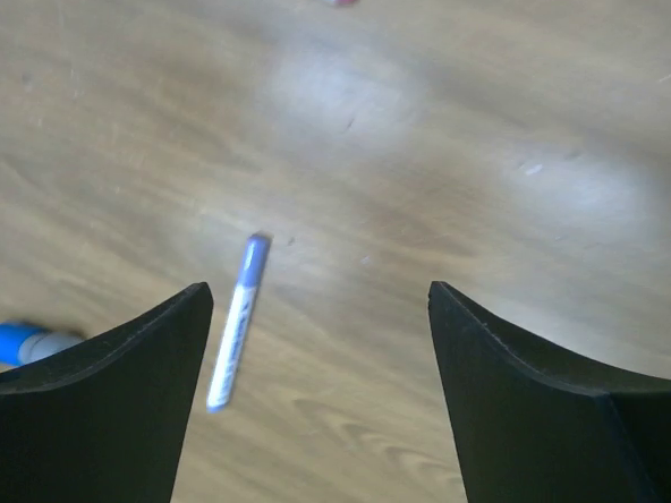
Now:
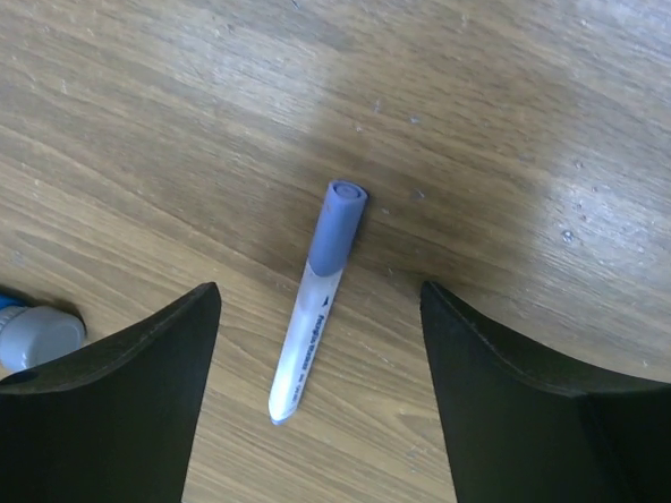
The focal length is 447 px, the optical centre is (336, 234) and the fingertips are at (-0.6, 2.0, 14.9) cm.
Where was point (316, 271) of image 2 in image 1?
[243, 285]
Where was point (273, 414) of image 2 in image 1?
[209, 402]
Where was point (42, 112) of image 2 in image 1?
[101, 203]
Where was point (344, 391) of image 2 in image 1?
[256, 384]
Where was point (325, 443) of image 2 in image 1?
[246, 438]
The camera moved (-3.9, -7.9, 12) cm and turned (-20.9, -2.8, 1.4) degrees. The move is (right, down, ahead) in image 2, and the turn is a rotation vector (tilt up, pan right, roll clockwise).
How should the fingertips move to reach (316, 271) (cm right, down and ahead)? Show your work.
Match in image 1: (243, 285)
Lens distortion: small
With the camera's turn undone = (243, 285) rotated by (20.9, 2.8, -1.4) degrees = (263, 122)
Disparity in y = 122 - 271 = -149 px
Pixels from centre = 122 - 234 = -112 px
Depth = (focal length * move down - pixels from centre * move ahead) / disparity = (447 * (-7.9) - (-112) * 12) / (-149) = (-3531.3 - (-1344)) / (-149) = -2187.3 / (-149) = 14.7 cm
Right of the camera = (x - centre x) * depth / focal length = (316 - 336) * 14.7 / 447 = -0.7 cm
Down from the camera = (y - centre y) * depth / focal length = (271 - 234) * 14.7 / 447 = 1.2 cm
Offset = (right, down, depth) - fingertips = (-0.7, 1.2, 14.7) - (-0.6, 2.0, 14.9) = (-0.1, -0.8, -0.2) cm
Between the fingers? yes
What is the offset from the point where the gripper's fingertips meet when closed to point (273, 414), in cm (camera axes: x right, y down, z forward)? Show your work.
Match in image 1: (209, 402)
Lens distortion: small
With the camera's turn undone = (209, 402) rotated by (20.9, 2.8, -1.4) degrees = (242, 233)
Disparity in y = 233 - 414 = -181 px
Pixels from centre = 233 - 234 = -1 px
Depth = (focal length * move down - pixels from centre * move ahead) / disparity = (447 * (-7.9) - (-1) * 12) / (-181) = (-3531.3 - (-12)) / (-181) = -3519.3 / (-181) = 19.4 cm
Right of the camera = (x - centre x) * depth / focal length = (273 - 336) * 19.4 / 447 = -2.7 cm
Down from the camera = (y - centre y) * depth / focal length = (414 - 234) * 19.4 / 447 = 7.8 cm
Offset = (right, down, depth) - fingertips = (-2.7, 7.8, 19.4) - (-0.6, 2.0, 14.9) = (-2.1, 5.8, 4.5) cm
Between the fingers? no
